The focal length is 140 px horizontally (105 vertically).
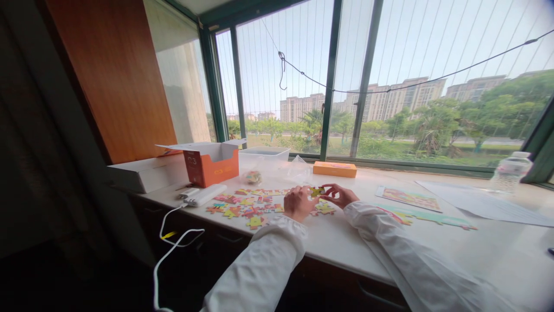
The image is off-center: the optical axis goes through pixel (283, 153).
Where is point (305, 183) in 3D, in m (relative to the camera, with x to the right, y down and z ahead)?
(0.106, 0.192, 0.662)

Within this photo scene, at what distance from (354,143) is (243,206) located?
83.8 centimetres

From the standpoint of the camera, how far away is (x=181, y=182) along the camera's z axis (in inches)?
26.08

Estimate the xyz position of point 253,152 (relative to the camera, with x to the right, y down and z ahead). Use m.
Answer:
(-0.249, -0.012, 1.134)

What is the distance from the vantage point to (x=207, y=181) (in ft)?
1.998

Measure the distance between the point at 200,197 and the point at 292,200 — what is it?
14.45 inches

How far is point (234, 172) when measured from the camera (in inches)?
29.05

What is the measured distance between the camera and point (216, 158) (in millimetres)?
764

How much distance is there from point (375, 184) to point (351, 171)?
129 mm

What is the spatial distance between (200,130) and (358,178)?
202.8 centimetres

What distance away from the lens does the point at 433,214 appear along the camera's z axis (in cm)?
42.9

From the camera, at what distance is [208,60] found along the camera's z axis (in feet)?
3.317

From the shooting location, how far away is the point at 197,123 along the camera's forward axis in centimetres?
195.6

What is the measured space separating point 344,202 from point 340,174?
362mm

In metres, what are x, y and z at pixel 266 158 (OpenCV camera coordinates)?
(-0.093, 0.038, 0.735)

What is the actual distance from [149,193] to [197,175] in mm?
209

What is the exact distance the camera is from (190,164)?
0.605 m

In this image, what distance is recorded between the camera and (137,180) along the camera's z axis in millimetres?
561
